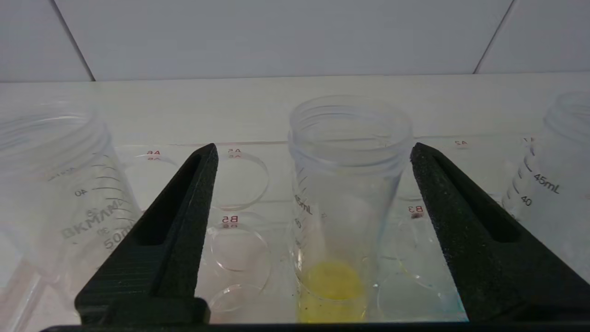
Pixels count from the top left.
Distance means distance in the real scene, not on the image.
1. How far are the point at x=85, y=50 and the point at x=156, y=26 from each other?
108 mm
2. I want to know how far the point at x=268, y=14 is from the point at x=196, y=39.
103 mm
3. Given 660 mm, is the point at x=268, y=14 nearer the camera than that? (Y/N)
Y
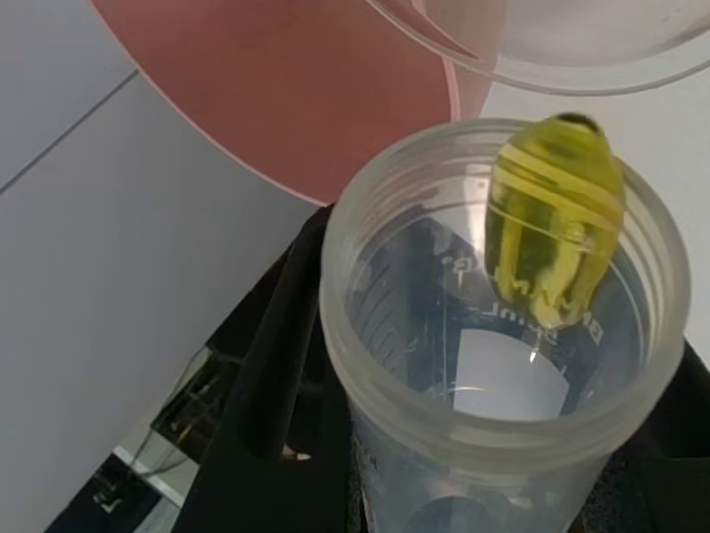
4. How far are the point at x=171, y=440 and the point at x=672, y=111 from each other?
2205 mm
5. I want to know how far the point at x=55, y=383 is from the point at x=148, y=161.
174 mm
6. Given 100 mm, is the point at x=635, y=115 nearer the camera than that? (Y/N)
N
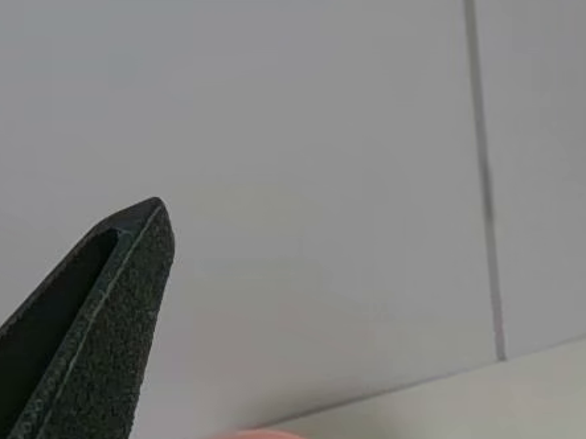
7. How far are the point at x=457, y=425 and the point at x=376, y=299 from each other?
128 mm
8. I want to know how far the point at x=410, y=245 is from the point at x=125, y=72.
230 mm
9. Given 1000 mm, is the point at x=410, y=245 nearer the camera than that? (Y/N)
Y
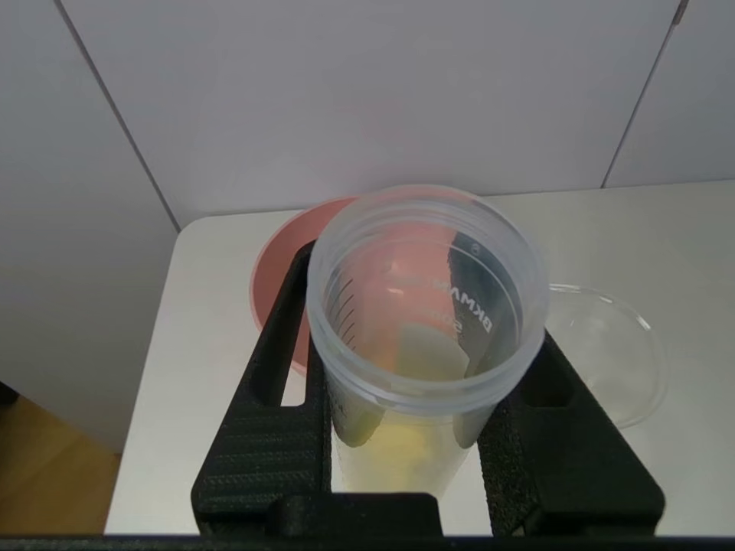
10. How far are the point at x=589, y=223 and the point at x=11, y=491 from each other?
1253 mm
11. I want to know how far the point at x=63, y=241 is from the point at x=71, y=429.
850 mm
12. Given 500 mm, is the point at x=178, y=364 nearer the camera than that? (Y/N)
Y
